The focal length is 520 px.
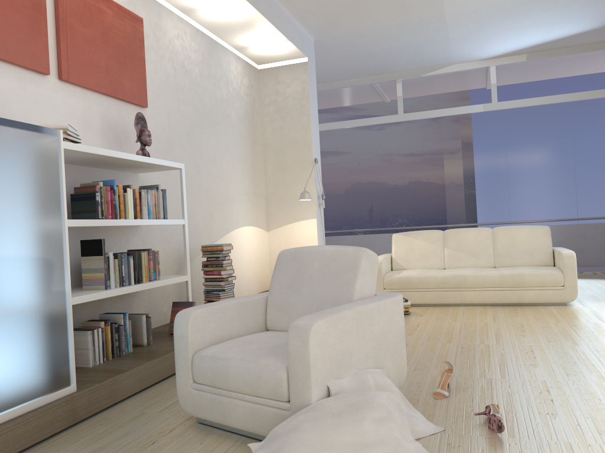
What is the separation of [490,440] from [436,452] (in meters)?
0.27

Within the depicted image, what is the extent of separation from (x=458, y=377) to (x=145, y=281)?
7.50 ft

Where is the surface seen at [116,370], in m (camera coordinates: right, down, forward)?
(-1.13, 0.88, 3.18)

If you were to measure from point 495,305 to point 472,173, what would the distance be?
11.8 ft

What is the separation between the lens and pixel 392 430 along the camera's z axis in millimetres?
2110

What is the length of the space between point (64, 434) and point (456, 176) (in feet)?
24.8

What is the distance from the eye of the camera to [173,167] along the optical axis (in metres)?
4.25

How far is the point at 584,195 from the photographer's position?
8236mm

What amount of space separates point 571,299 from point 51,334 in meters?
4.95

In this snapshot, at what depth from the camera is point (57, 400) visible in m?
2.64

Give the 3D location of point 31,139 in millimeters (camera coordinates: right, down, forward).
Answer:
(-1343, -432, 2598)

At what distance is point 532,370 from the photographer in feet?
10.7

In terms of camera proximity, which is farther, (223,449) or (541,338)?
(541,338)

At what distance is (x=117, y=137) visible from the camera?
4.28 meters

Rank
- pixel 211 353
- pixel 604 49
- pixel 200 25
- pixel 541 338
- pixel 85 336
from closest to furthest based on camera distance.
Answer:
pixel 211 353
pixel 85 336
pixel 541 338
pixel 200 25
pixel 604 49

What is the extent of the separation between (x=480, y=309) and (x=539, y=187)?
3809 mm

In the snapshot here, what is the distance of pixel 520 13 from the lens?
674 cm

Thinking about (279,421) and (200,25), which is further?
(200,25)

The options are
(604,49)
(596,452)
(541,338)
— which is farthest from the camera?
(604,49)

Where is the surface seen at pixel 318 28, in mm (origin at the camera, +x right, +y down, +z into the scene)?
(205, -2604, 6864)

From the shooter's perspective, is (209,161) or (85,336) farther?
(209,161)

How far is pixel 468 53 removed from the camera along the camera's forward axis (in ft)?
27.1

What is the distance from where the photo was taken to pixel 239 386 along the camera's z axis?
242 cm
